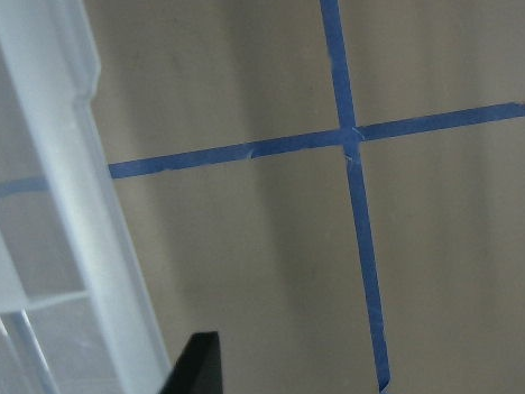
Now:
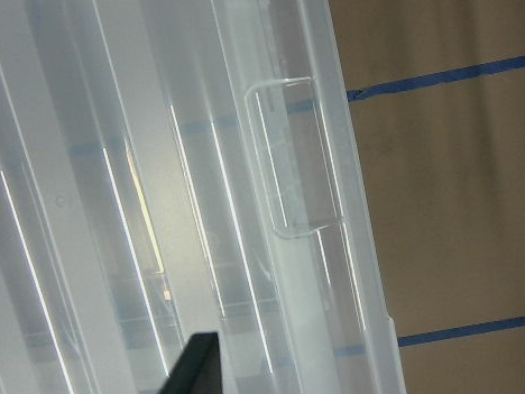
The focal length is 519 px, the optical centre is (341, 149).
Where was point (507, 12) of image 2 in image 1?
[193, 89]
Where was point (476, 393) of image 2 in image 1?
out of view
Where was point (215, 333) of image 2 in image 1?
on the gripper
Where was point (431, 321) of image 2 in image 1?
out of view
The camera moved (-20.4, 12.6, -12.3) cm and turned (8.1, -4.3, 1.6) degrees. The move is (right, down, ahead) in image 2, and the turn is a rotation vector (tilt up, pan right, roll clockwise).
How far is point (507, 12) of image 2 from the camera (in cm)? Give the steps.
Same point in image 1: (193, 89)
Lens distortion: small
Corrected for the turn = (193, 89) rotated by (-8.1, 4.3, -1.6) degrees = (235, 167)
Parallax in x = 235 - 507 = -272 px
Pixels from centre = 235 - 341 = -106 px
Depth = (focal length * move right - pixels from centre * move ahead) / parallax = (519 * (-20.4) - (-106) * (-12.3)) / (-272) = (-10587.6 - 1303.8) / (-272) = -11891.4 / (-272) = 43.7 cm
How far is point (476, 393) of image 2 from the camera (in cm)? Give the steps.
Same point in image 1: out of view, so can't triangulate
Depth: about 50.3 cm
